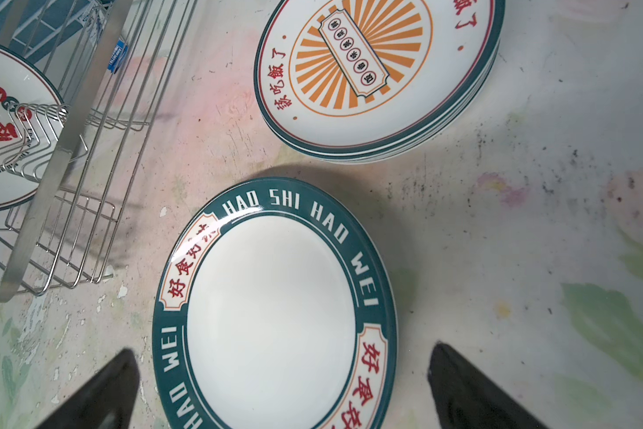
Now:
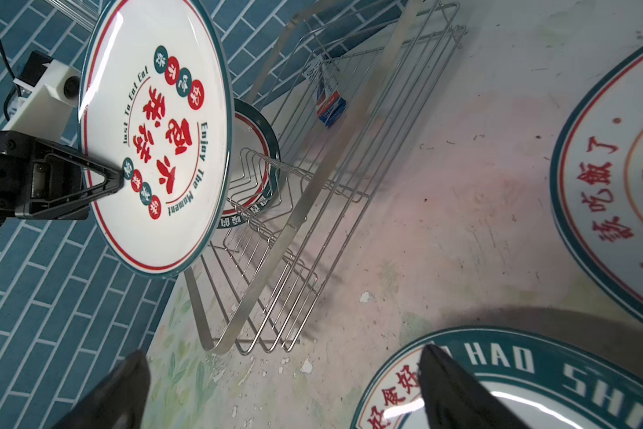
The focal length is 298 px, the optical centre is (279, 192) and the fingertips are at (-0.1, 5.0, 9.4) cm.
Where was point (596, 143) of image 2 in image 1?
[276, 52]
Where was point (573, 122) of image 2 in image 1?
[263, 40]
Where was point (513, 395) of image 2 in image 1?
[250, 224]
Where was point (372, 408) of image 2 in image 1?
[170, 281]
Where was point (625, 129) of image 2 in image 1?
[288, 42]
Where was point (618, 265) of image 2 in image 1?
[285, 122]
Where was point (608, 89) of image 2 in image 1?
[278, 16]
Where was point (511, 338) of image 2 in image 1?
[244, 188]
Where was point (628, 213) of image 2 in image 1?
[290, 91]
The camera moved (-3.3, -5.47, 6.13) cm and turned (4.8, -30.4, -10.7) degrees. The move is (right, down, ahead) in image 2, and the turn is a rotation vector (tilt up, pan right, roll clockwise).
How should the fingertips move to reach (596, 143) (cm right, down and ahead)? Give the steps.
Match in image 1: (276, 52)
Lens distortion: small
Without the rotation = (276, 52) rotated by (-4.8, 30.4, 10.7) degrees = (475, 79)
Parallax in x = 475 - 596 = -121 px
Pixels from centre = 475 - 279 = 196 px
Depth = (focal length × move right - pixels from centre × move ahead) / parallax = (298 × (-3.3) - 196 × 6.13) / (-121) = (-983.4 - 1201.48) / (-121) = -2184.88 / (-121) = 18.1 cm
Right of the camera = (x - centre x) × depth / focal length = (596 - 279) × 18.1 / 298 = 19.3 cm
Down from the camera = (y - centre y) × depth / focal length = (143 - 192) × 18.1 / 298 = -3.0 cm
From the fingertips = (right, down, depth) - fingertips = (19.3, -3.0, 18.1) - (-0.1, 5.0, 9.4) = (19.4, -8.0, 8.7) cm
Between the fingers? no
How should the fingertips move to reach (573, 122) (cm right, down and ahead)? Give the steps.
Match in image 1: (263, 40)
Lens distortion: small
Without the rotation = (263, 40) rotated by (-4.8, 30.4, 10.7) degrees = (461, 66)
Parallax in x = 461 - 573 = -112 px
Pixels from centre = 461 - 279 = 182 px
Depth = (focal length × move right - pixels from centre × move ahead) / parallax = (298 × (-3.3) - 182 × 6.13) / (-112) = (-983.4 - 1115.66) / (-112) = -2099.06 / (-112) = 18.7 cm
Right of the camera ≈ 18.4 cm
Down from the camera ≈ -4.2 cm
From the fingertips = (right, down, depth) - fingertips = (18.4, -4.2, 18.7) - (-0.1, 5.0, 9.4) = (18.5, -9.2, 9.3) cm
Between the fingers? no
